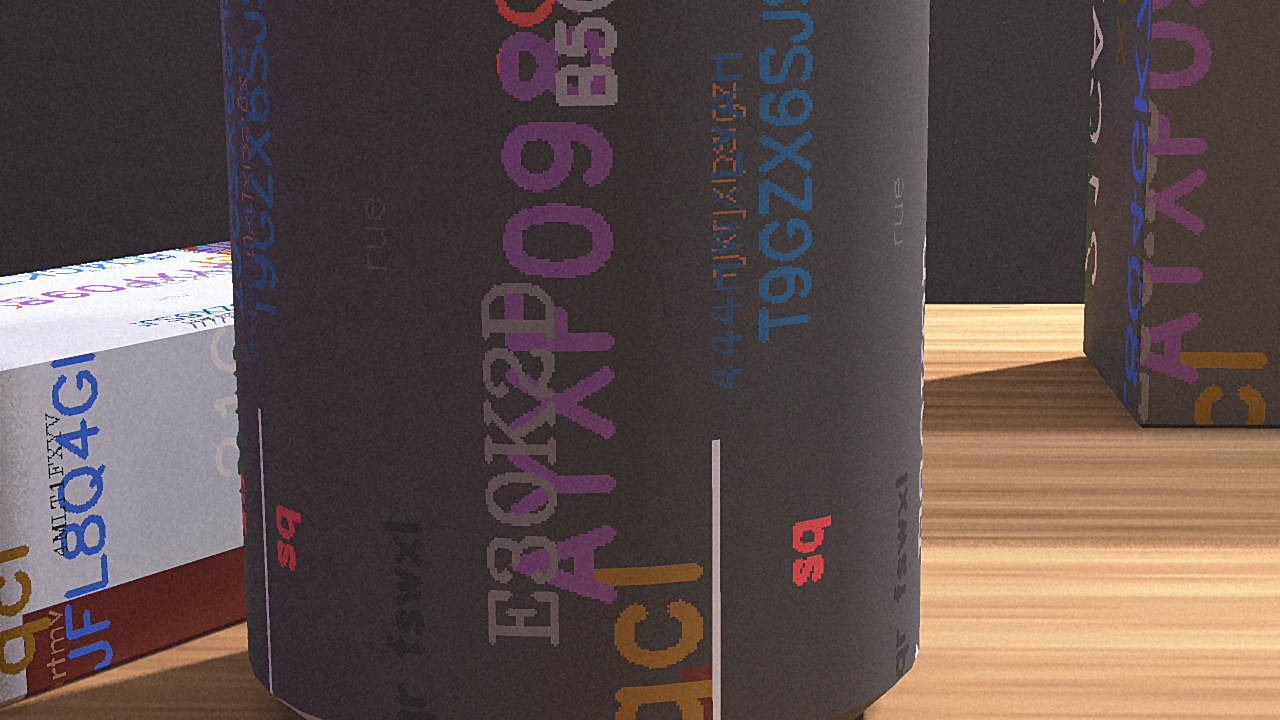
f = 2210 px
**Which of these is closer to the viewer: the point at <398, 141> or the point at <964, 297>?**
the point at <398, 141>

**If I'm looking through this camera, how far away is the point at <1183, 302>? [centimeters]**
about 36 centimeters

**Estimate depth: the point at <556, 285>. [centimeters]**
about 20 centimeters

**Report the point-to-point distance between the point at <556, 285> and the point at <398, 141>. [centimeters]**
about 2 centimeters

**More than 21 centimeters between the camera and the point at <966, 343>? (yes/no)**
yes

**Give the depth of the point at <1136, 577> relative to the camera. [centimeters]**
about 28 centimeters

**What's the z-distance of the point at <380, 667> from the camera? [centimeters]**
about 21 centimeters

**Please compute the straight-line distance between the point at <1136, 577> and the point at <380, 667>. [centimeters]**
about 11 centimeters

